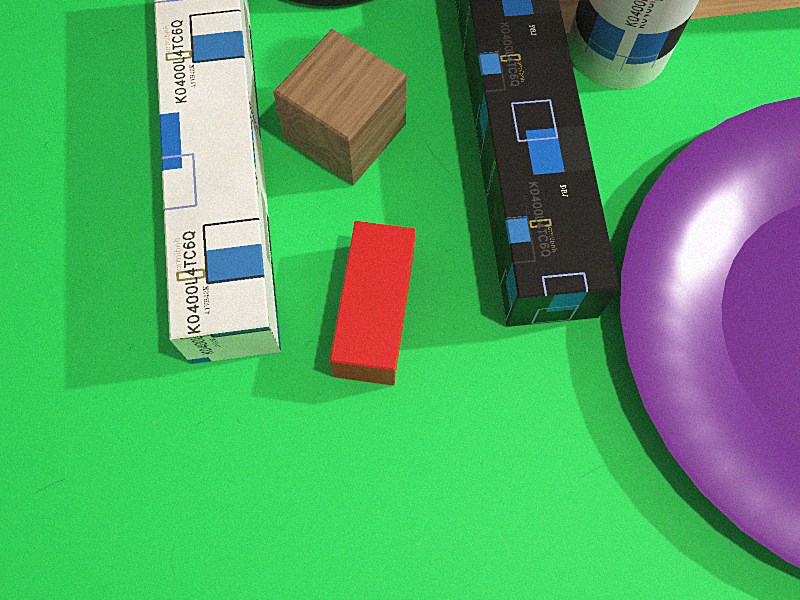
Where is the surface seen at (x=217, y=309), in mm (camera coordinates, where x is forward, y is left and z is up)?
(330, 75, -4)

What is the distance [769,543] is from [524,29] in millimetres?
247

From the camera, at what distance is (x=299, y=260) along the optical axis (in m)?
0.380

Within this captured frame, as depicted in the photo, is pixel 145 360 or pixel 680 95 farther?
pixel 680 95

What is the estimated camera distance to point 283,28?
0.425m

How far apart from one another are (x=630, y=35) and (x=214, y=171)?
0.201 metres

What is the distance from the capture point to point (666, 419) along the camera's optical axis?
33.7cm

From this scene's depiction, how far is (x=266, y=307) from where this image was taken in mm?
331

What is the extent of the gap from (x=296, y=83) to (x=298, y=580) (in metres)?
0.215

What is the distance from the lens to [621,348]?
36.6cm

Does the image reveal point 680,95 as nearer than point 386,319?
No

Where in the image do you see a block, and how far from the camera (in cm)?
[342, 106], 35.8 cm

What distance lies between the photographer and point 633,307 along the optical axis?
35.4 centimetres

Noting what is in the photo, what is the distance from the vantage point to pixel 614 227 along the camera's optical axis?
0.386m

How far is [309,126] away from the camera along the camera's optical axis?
36.8cm

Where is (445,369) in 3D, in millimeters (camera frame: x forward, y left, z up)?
(362, -20, -31)

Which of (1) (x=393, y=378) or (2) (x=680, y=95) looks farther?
(2) (x=680, y=95)
